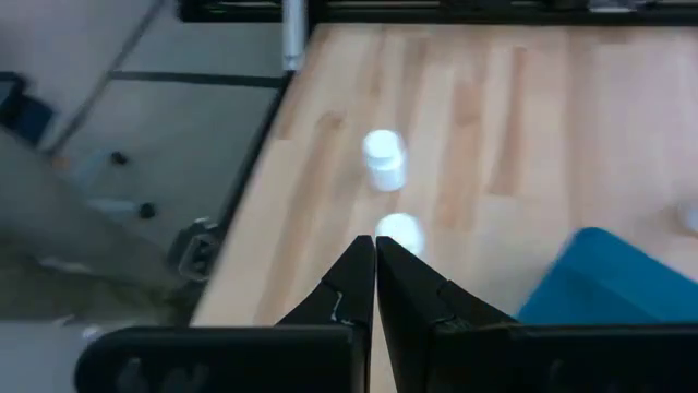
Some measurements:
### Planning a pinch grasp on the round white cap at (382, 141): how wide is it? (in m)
About 0.039 m, judging by the image.

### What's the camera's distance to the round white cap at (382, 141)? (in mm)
Somewhere near 366 mm.

